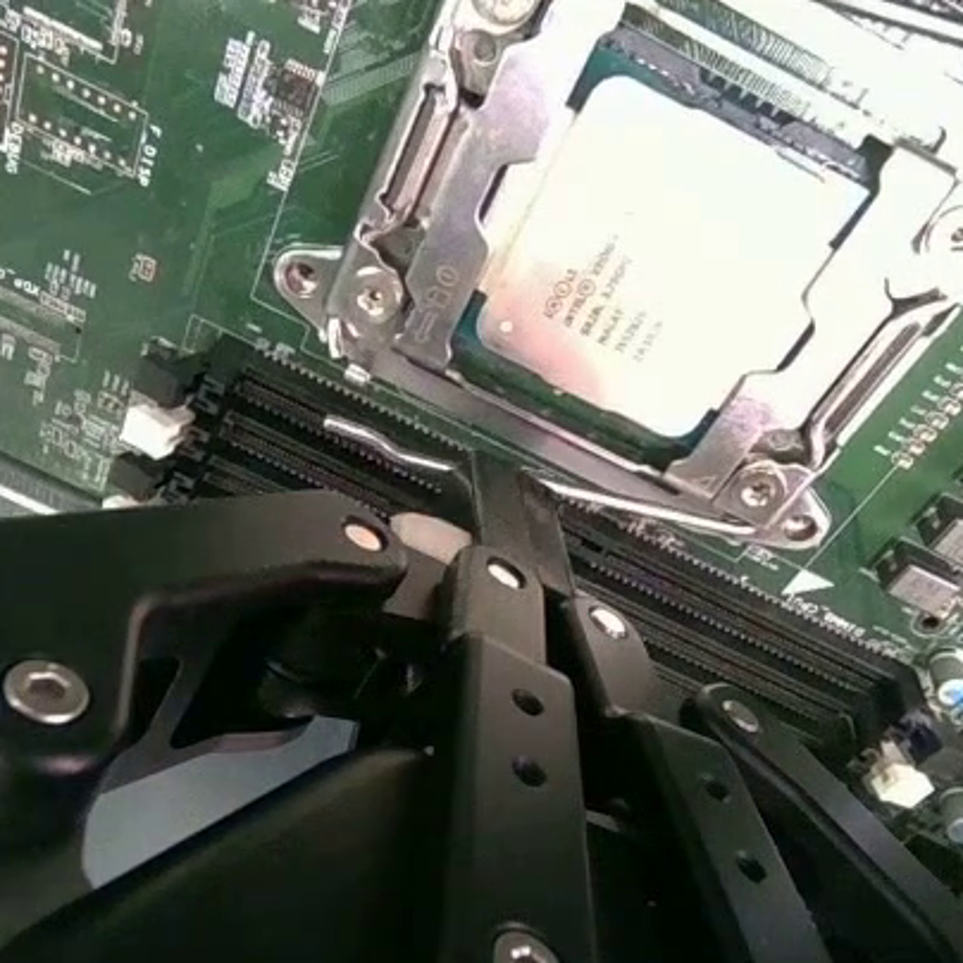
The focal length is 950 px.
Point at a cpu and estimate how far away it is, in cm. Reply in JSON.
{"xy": [673, 244], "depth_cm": 13.4}
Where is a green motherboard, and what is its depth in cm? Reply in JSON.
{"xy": [79, 137], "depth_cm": 14.9}
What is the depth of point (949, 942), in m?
0.09
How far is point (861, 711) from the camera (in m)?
0.18
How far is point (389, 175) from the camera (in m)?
0.14
